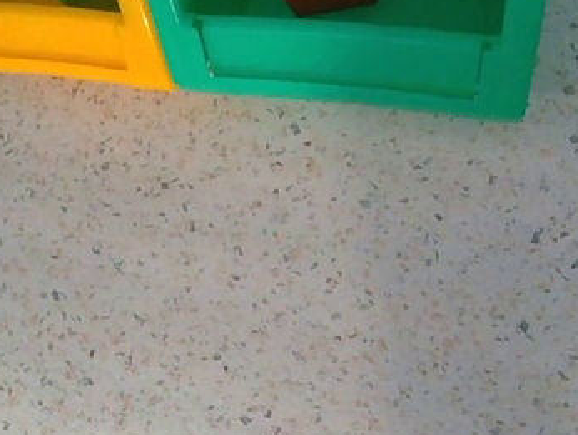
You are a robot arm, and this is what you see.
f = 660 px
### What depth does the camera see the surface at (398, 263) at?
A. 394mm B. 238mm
B

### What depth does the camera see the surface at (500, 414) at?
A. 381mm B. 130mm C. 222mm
C

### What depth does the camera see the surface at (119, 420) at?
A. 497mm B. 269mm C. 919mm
B

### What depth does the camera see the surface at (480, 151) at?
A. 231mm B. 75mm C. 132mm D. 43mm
A

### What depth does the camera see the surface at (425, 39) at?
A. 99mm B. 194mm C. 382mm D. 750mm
B

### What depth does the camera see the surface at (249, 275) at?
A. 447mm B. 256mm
B

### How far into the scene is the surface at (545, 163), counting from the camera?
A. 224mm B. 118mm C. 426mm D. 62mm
A

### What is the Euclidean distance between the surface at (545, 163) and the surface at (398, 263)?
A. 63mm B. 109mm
A

